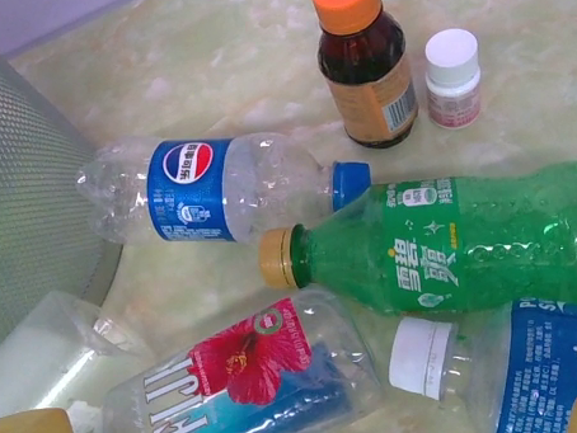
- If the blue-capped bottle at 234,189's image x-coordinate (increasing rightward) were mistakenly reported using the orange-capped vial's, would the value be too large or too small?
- too large
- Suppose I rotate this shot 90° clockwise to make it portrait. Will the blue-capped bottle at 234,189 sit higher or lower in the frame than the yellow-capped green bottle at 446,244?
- higher
